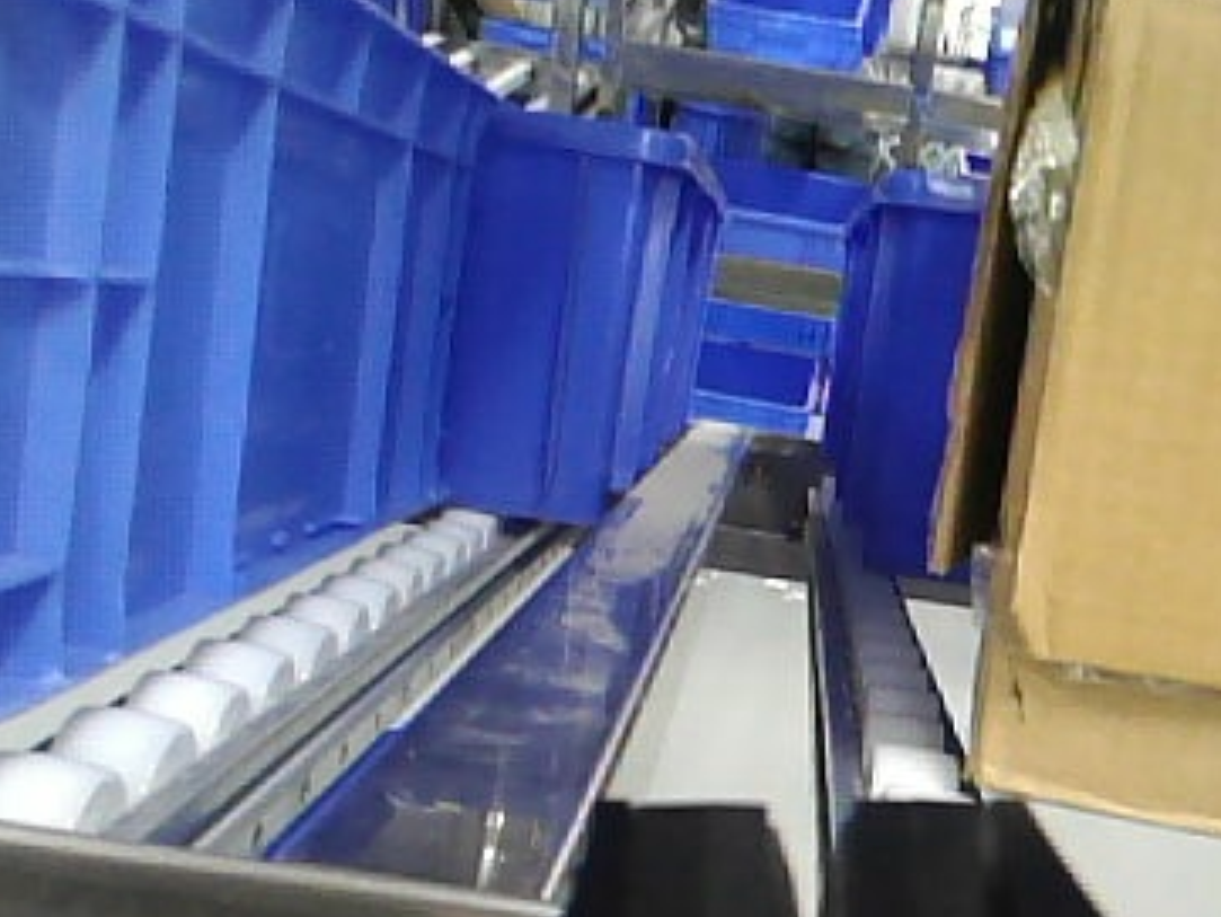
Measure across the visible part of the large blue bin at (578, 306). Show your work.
Real size ≈ 17.4 cm
Edges: (548, 520), (605, 124)
Apparent size = √((605 - 548)² + (520 - 124)²) = 400 px
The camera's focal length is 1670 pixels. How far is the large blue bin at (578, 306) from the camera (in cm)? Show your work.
Distance from the camera = focal length · real size / apparent size = 1670 · 17.4 / 400 = 72.6 cm
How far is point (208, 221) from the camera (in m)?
0.374
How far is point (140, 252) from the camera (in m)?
0.326
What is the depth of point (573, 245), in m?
0.708
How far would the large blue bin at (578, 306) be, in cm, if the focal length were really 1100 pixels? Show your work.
Distance from the camera = focal length · real size / apparent size = 1100 · 17.4 / 400 = 47.9 cm
